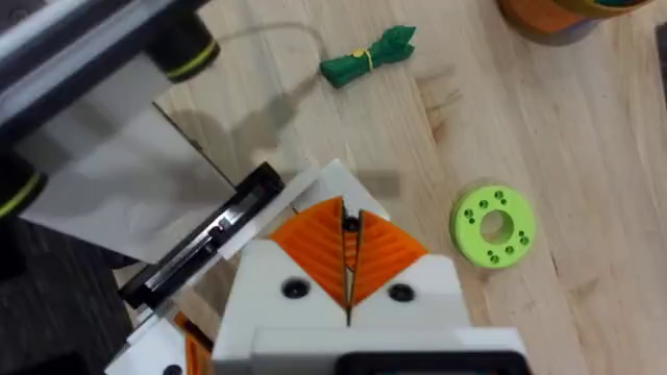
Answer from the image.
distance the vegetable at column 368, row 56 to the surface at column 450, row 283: 0.297 m
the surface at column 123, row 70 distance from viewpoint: 0.117 m
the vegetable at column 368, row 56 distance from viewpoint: 0.386 m
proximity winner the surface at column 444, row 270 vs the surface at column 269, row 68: The surface at column 444, row 270
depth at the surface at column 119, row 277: 0.386 m
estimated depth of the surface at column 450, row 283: 0.139 m
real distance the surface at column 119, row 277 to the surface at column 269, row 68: 0.263 m
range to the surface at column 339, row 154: 0.407 m
